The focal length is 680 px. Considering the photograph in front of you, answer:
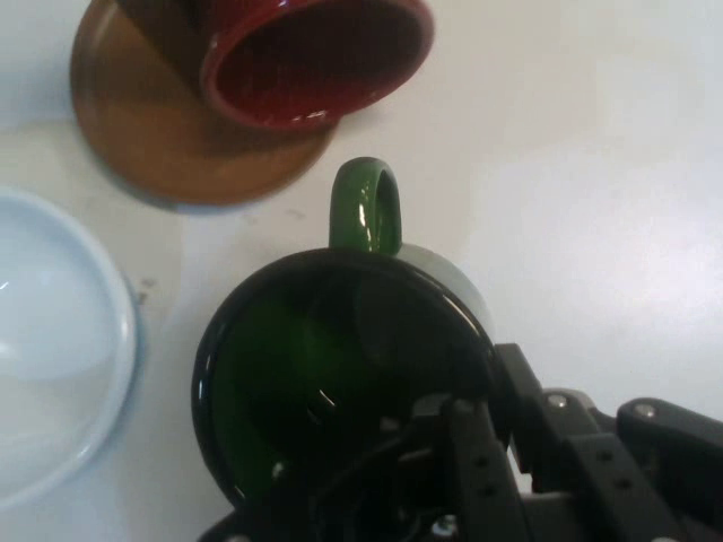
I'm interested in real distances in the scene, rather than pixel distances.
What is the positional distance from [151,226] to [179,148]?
0.145 feet

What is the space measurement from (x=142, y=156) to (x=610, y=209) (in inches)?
9.37

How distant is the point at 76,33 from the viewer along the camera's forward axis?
35.7cm

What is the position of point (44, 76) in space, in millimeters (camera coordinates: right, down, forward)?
(-171, -105, 372)

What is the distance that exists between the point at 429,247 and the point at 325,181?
65 millimetres

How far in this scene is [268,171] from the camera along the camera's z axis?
1.148 feet

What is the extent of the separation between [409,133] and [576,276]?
0.113 meters

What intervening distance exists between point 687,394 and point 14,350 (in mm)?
336

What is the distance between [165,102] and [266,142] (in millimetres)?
55

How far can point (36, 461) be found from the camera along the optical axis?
0.325 meters

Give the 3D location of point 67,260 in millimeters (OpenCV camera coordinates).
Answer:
(-149, -5, 348)

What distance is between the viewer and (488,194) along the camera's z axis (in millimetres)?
352

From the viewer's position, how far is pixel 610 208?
0.348 meters

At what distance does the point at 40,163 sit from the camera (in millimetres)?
366

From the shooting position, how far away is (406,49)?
0.294m

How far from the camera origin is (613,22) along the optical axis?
360mm

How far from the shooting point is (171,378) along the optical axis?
1.155 feet

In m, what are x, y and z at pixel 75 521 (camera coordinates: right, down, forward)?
(-0.145, 0.127, 0.348)
